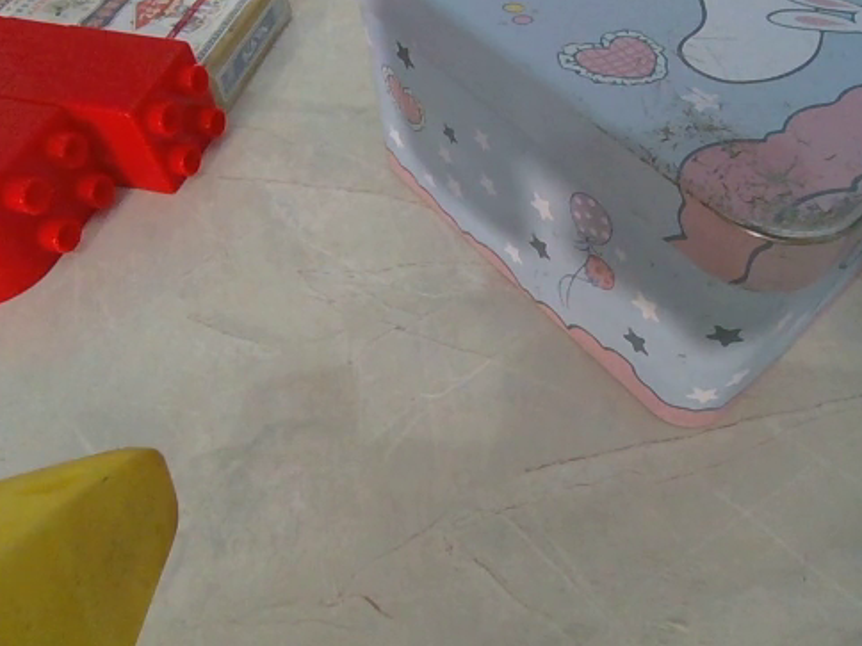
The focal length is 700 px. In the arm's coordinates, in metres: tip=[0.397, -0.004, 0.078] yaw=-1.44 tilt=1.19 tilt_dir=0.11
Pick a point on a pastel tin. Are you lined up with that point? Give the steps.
Pastel tin: at (690, 40)
Going straight down, the gripper lands at: (513, 604)
Error right in the picture ≈ 0.031 m
Error up in the picture ≈ 0.077 m
Picture right, in the arm's axes = (cos(yaw), sin(yaw)) = (cos(-1.44), sin(-1.44)) = (0.130, -0.991)
Picture up, in the arm's axes = (-sin(yaw), cos(yaw)) = (0.991, 0.130)
Move = error right × picture right + error up × picture up = 0.031 × (0.130, -0.991) + 0.077 × (0.991, 0.130) = (0.080, -0.021) m
New position = tip + move = (0.397, -0.004) + (0.080, -0.021) = (0.477, -0.025) m
Length of the move = √(0.080² + (-0.021)²) = 0.083 m
Lined up (within 0.02 m)? 0.083 ≥ 0.02, so no
